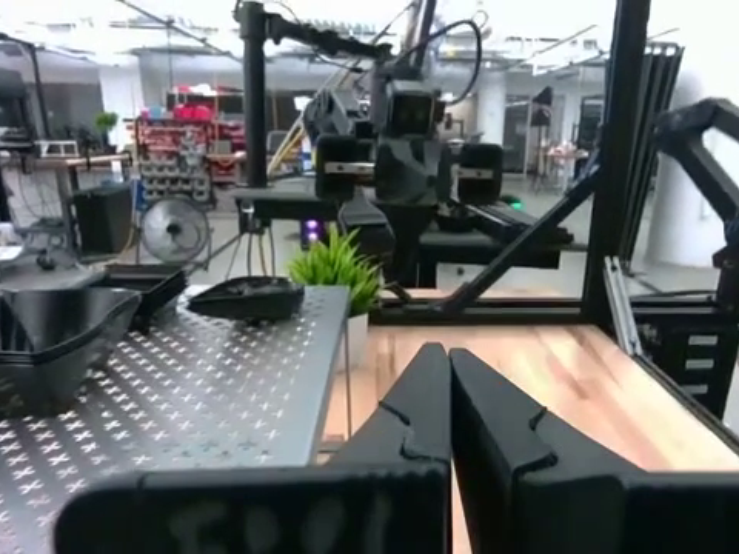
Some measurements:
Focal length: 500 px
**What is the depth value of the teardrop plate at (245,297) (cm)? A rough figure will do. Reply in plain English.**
From the lens, the teardrop plate at (245,297) is about 34 centimeters away.

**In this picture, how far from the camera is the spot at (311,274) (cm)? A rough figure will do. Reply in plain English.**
The depth of the spot at (311,274) is 57 centimeters.

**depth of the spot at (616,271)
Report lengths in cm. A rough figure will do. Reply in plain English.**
The estimated depth of the spot at (616,271) from the camera is 72 centimeters.

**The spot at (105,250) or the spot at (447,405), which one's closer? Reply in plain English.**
Measured from the camera, the closer of the spot at (447,405) and the spot at (105,250) is the spot at (447,405).

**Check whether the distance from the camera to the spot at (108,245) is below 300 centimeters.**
nope

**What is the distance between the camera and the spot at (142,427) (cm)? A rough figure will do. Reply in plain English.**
The estimated depth of the spot at (142,427) from the camera is 22 centimeters.

